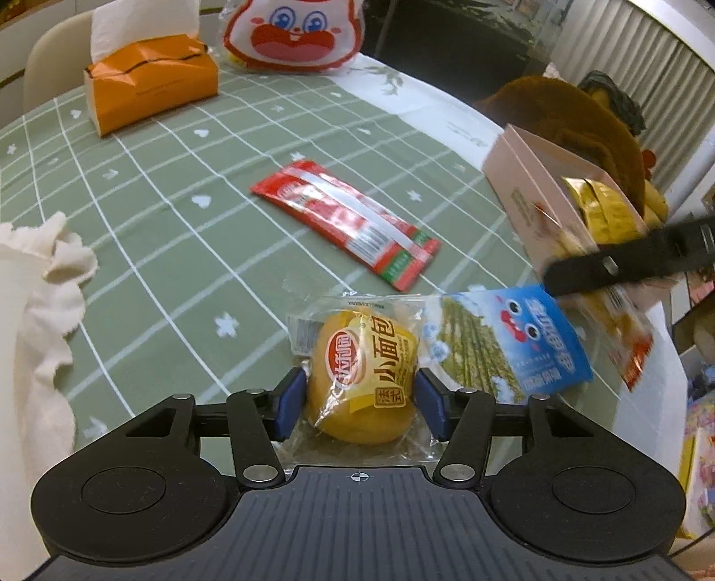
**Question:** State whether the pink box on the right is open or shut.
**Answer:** Open

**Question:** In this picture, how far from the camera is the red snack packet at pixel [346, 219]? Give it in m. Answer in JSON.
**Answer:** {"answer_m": 0.237}

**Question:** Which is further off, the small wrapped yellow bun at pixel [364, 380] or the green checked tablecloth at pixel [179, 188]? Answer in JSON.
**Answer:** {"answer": "green checked tablecloth"}

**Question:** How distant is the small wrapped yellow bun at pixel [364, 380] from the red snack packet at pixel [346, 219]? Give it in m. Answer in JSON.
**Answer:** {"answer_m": 0.139}

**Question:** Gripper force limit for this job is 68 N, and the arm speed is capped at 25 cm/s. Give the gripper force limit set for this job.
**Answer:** 68 N

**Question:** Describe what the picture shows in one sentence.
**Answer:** A black two-fingered gripper is positioned around a wrapped yellow bun on a green checked tablecloth, with a red packet, a blue and green packet, an orange tissue pack and a pink box of snacks nearby.

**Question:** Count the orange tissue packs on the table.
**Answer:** One

